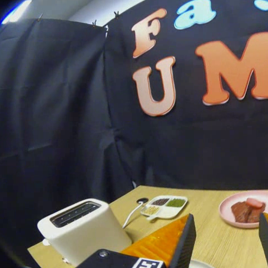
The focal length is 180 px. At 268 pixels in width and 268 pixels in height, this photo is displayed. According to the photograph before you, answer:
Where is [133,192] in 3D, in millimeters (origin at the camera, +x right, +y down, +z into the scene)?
(-24, 321, 873)

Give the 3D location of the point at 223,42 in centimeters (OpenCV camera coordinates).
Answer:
(32.8, -46.2, 62.7)

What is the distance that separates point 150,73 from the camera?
3.160 feet

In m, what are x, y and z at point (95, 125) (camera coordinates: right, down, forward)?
(-0.257, -0.063, 1.191)

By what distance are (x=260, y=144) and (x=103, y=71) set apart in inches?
45.70

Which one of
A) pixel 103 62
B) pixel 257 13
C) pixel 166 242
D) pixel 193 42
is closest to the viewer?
pixel 166 242

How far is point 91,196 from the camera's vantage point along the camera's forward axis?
110.3 cm

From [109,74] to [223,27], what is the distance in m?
0.849

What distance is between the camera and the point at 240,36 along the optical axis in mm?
566

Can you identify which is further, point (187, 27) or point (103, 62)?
point (103, 62)

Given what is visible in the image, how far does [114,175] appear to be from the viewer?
1.172m

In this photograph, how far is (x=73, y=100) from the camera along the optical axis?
3.823 ft

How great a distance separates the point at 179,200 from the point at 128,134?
0.633 metres

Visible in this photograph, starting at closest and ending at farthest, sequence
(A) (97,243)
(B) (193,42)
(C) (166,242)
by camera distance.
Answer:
(C) (166,242)
(A) (97,243)
(B) (193,42)

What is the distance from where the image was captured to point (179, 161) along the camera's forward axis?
894 mm

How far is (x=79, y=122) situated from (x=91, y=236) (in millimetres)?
901

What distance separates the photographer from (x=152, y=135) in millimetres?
1009

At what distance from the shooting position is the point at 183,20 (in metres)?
0.781

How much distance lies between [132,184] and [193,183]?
0.484 m

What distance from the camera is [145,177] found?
114.0cm

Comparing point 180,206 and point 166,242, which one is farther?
point 180,206

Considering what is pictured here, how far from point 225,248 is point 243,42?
83.0cm

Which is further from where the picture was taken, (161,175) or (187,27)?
(161,175)
